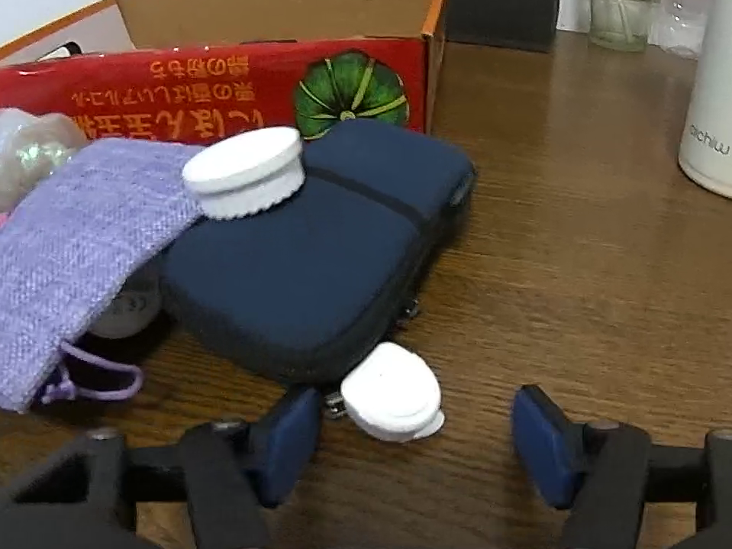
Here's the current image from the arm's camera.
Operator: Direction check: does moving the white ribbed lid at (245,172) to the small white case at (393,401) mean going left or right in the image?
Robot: Right.
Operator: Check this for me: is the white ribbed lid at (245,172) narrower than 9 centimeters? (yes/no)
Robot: Yes.
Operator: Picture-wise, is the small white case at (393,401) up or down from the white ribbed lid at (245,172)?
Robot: Down.
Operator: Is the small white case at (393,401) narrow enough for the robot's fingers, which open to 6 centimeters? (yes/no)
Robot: Yes.
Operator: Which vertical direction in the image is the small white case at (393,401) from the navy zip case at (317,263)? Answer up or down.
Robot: Down.
